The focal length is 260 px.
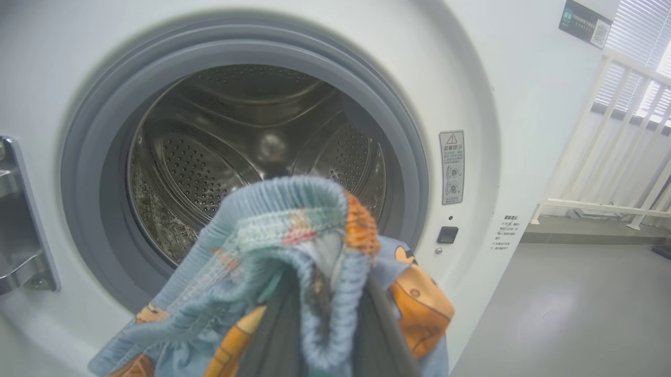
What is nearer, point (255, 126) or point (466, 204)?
point (466, 204)

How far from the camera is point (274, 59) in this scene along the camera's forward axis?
0.199 meters

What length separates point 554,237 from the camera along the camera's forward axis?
137.9 centimetres

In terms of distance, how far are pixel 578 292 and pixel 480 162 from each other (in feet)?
4.382

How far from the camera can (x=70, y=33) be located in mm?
157

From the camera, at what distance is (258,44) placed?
0.191m

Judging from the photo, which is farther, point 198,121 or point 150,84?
point 198,121

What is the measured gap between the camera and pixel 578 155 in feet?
4.415

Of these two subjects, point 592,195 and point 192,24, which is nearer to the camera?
point 192,24

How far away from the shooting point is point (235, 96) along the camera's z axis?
0.498 metres

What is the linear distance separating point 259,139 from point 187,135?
5.58 inches

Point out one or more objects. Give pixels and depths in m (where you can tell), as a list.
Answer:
- garment (294, 220)
- drum (220, 157): 0.549 m

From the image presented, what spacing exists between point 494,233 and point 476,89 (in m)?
0.160

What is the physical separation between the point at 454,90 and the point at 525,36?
6.5 centimetres

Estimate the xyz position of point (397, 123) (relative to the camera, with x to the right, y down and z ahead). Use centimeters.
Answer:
(5.5, -6.9, 22.7)

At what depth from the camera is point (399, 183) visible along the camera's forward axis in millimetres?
273

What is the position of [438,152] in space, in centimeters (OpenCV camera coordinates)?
(10.1, -4.8, 25.0)

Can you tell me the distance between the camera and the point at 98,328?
0.823 ft
